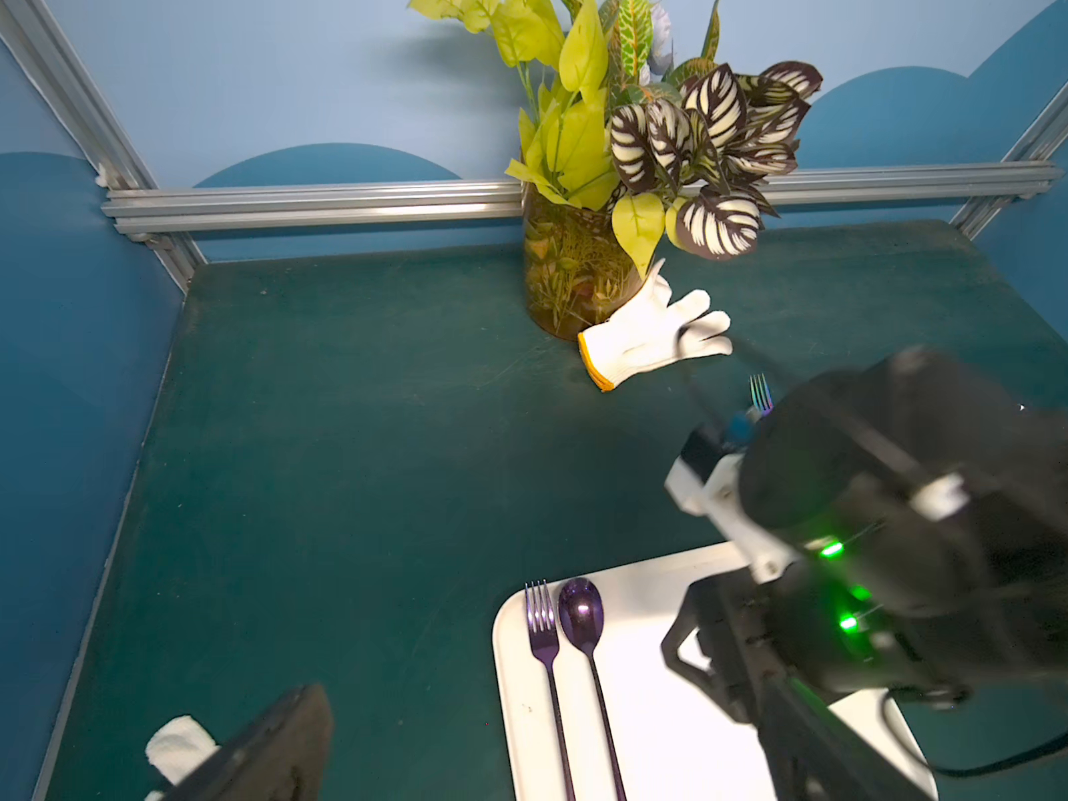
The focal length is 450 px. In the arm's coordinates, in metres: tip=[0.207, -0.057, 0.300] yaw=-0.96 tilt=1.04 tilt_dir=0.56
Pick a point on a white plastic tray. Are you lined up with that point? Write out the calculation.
White plastic tray: at (688, 755)
Spot straight below the gripper: (515, 722)
Gap right in the picture ≈ 0.131 m
Gap up in the picture ≈ -0.020 m
Picture right, in the arm's axes = (cos(yaw), sin(yaw)) = (cos(-0.96), sin(-0.96)) = (0.574, -0.819)
Picture up, in the arm's axes = (-sin(yaw), cos(yaw)) = (0.819, 0.574)
Move = gap right × picture right + gap up × picture up = 0.131 × (0.574, -0.819) + (-0.020) × (0.819, 0.574) = (0.059, -0.119) m
Goal = tip + move = (0.207, -0.057) + (0.059, -0.119) = (0.266, -0.176) m
Length of the move = √(0.059² + (-0.119)²) = 0.133 m
Lined up (within 0.02 m)? 0.133 ≥ 0.02, so no
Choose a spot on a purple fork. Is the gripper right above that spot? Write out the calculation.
Purple fork: at (541, 613)
Spot straight below the gripper: (515, 722)
Gap right in the picture ≈ 0.020 m
Gap up in the picture ≈ 0.072 m
Picture right, in the arm's axes = (cos(yaw), sin(yaw)) = (cos(-0.96), sin(-0.96)) = (0.574, -0.819)
Picture up, in the arm's axes = (-sin(yaw), cos(yaw)) = (0.819, 0.574)
Move = gap right × picture right + gap up × picture up = 0.020 × (0.574, -0.819) + 0.072 × (0.819, 0.574) = (0.070, 0.025) m
Goal = tip + move = (0.207, -0.057) + (0.070, 0.025) = (0.277, -0.032) m
Length of the move = √(0.070² + 0.025²) = 0.074 m
Lined up (within 0.02 m)? 0.074 ≥ 0.02, so no
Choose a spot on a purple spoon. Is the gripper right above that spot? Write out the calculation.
Purple spoon: at (581, 615)
Spot straight below the gripper: (515, 722)
Gap right in the picture ≈ 0.052 m
Gap up in the picture ≈ 0.069 m
Picture right, in the arm's axes = (cos(yaw), sin(yaw)) = (cos(-0.96), sin(-0.96)) = (0.574, -0.819)
Picture up, in the arm's axes = (-sin(yaw), cos(yaw)) = (0.819, 0.574)
Move = gap right × picture right + gap up × picture up = 0.052 × (0.574, -0.819) + 0.069 × (0.819, 0.574) = (0.086, -0.003) m
Goal = tip + move = (0.207, -0.057) + (0.086, -0.003) = (0.293, -0.060) m
Length of the move = √(0.086² + (-0.003)²) = 0.086 m
Lined up (within 0.02 m)? 0.086 ≥ 0.02, so no
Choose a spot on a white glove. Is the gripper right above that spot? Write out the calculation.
White glove: at (630, 346)
Spot straight below the gripper: (515, 722)
Gap right in the picture ≈ 0.118 m
Gap up in the picture ≈ 0.336 m
Picture right, in the arm's axes = (cos(yaw), sin(yaw)) = (cos(-0.96), sin(-0.96)) = (0.574, -0.819)
Picture up, in the arm's axes = (-sin(yaw), cos(yaw)) = (0.819, 0.574)
Move = gap right × picture right + gap up × picture up = 0.118 × (0.574, -0.819) + 0.336 × (0.819, 0.574) = (0.343, 0.096) m
Goal = tip + move = (0.207, -0.057) + (0.343, 0.096) = (0.550, 0.039) m
Length of the move = √(0.343² + 0.096²) = 0.356 m
Lined up (within 0.02 m)? 0.356 ≥ 0.02, so no
